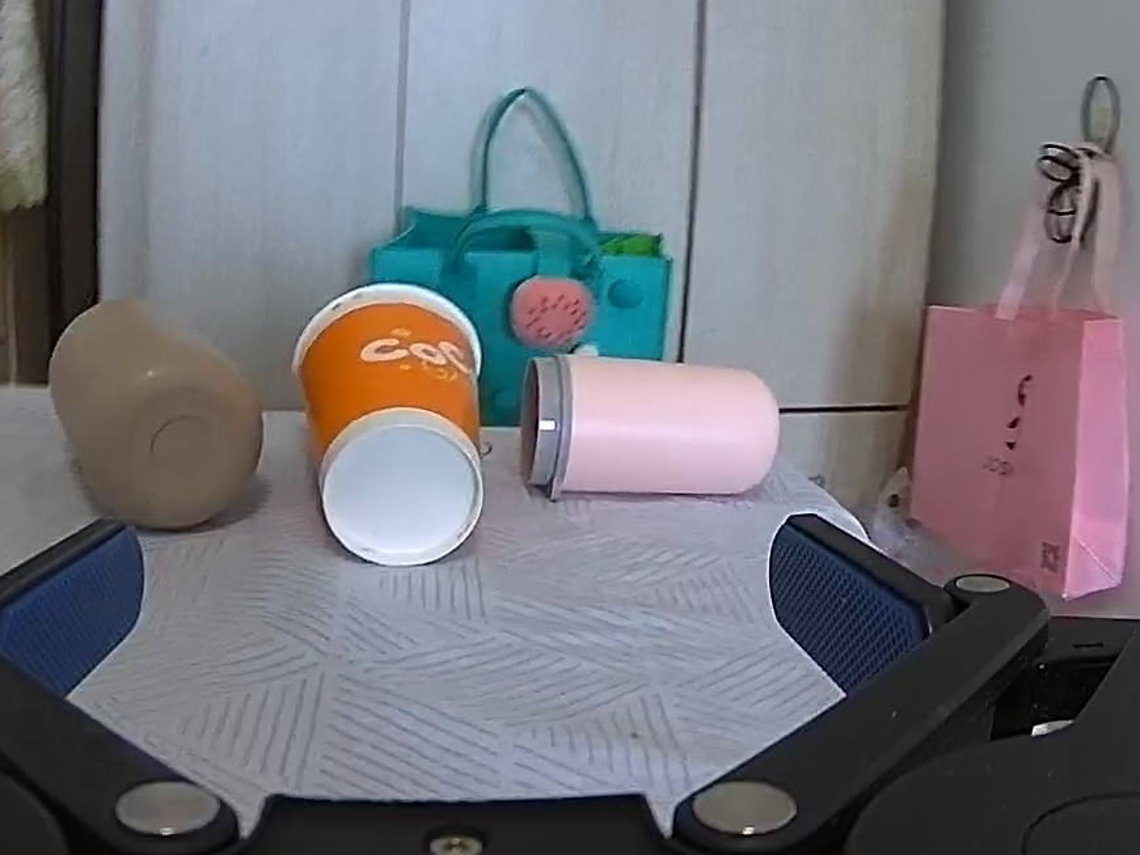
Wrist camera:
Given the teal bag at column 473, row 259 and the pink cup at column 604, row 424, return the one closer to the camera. the pink cup
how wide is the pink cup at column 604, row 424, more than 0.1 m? no
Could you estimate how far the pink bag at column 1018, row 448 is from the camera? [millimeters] 840 mm
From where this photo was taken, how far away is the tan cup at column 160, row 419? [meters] 0.347 m
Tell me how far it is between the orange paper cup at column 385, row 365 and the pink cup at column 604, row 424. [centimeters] 10.0 cm
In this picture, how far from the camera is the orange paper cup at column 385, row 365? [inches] 15.0 in
